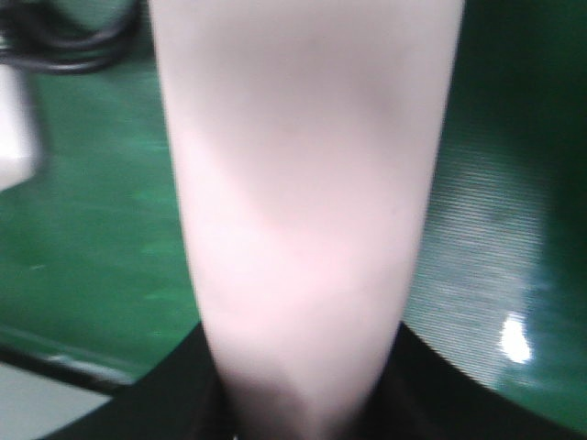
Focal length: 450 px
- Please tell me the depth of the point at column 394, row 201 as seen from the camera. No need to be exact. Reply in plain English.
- The camera depth at the point at column 394, row 201 is 7 cm.
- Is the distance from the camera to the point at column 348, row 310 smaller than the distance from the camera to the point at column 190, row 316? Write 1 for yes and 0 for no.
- 1
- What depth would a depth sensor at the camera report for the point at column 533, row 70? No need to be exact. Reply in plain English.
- In this image, the depth of the point at column 533, row 70 is roughly 11 cm.
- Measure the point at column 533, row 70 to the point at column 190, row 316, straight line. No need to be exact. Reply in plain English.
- The 3D distance between the point at column 533, row 70 and the point at column 190, row 316 comes to 13 cm.
